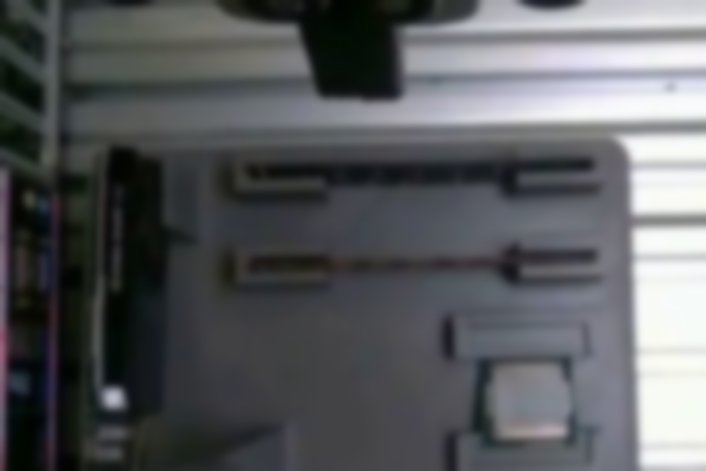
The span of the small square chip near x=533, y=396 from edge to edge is 1.4 in.
